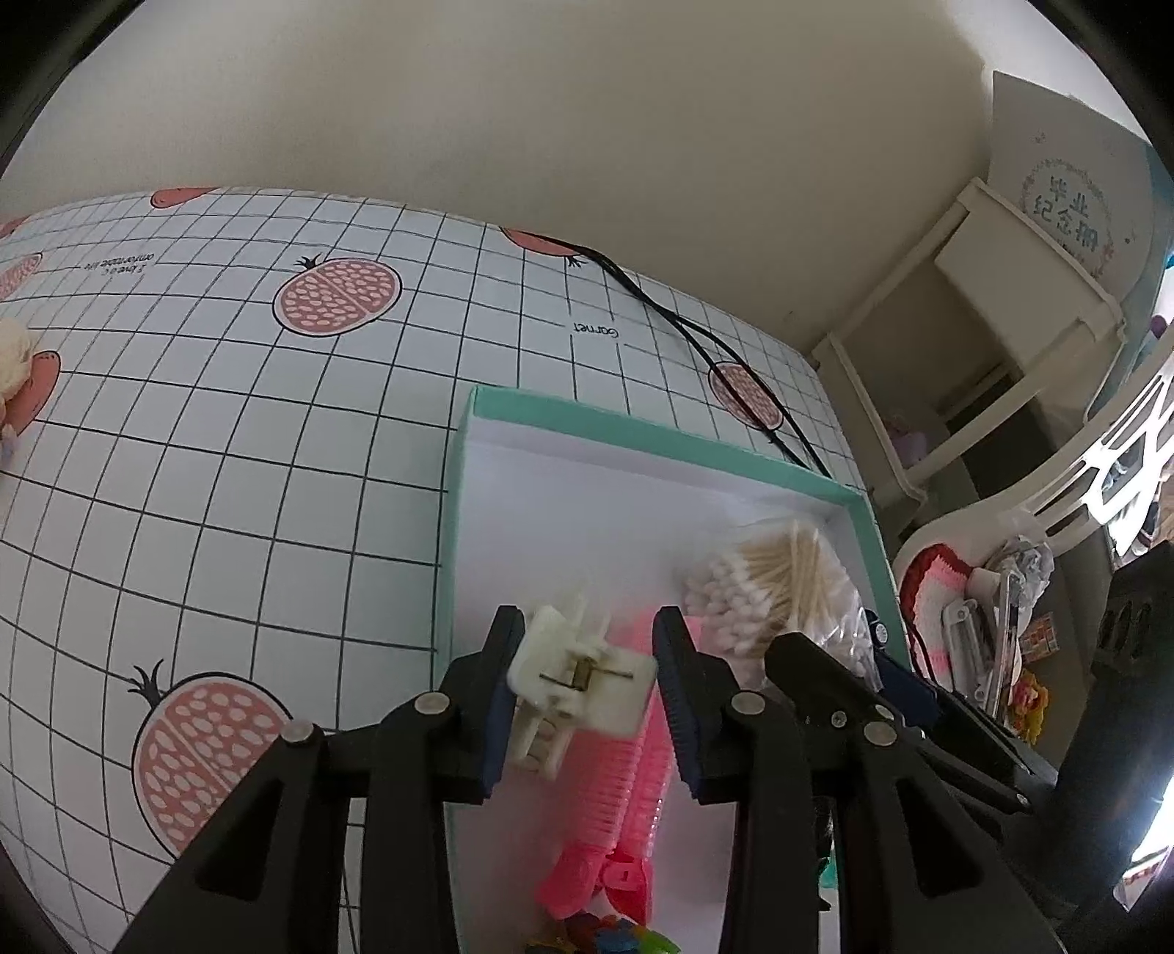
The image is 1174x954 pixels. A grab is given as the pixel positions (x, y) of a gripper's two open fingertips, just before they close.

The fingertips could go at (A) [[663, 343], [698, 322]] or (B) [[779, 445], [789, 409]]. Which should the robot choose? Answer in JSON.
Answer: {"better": "A", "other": "off_balance"}

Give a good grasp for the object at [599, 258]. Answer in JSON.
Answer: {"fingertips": [[672, 357], [702, 324]]}

